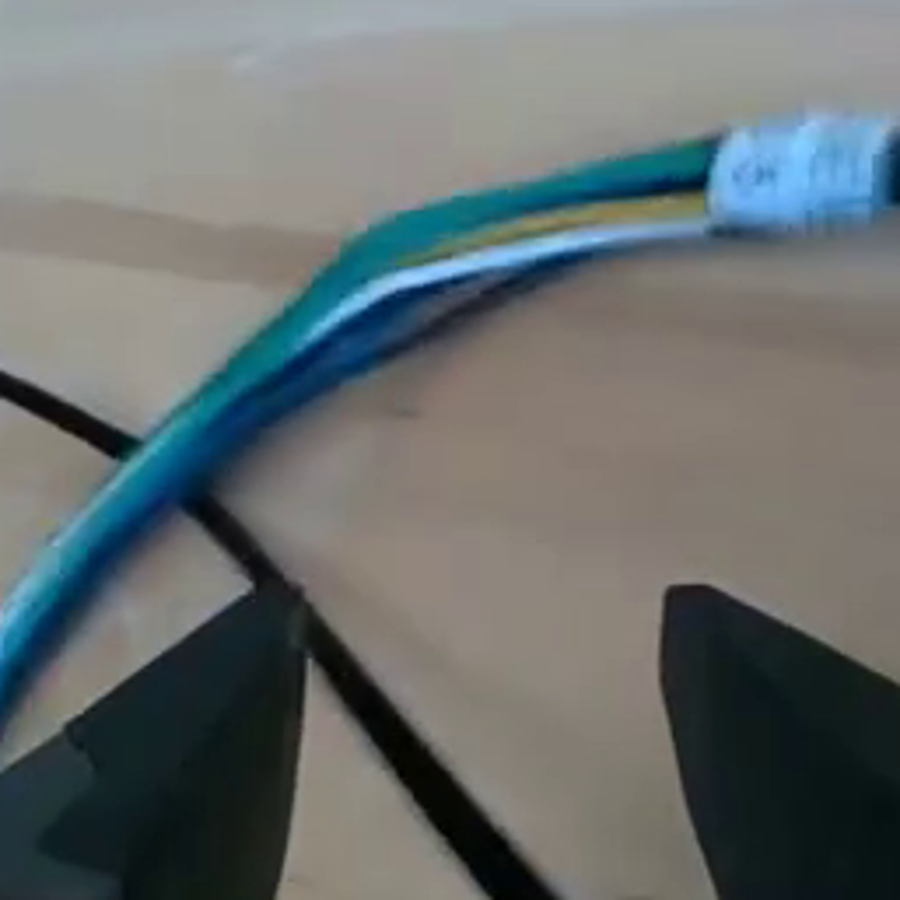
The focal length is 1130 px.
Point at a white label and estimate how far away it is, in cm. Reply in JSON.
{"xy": [796, 180], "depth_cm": 12.7}
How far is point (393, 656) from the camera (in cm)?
14.9
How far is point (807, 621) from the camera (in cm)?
11.8
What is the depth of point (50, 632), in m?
0.190
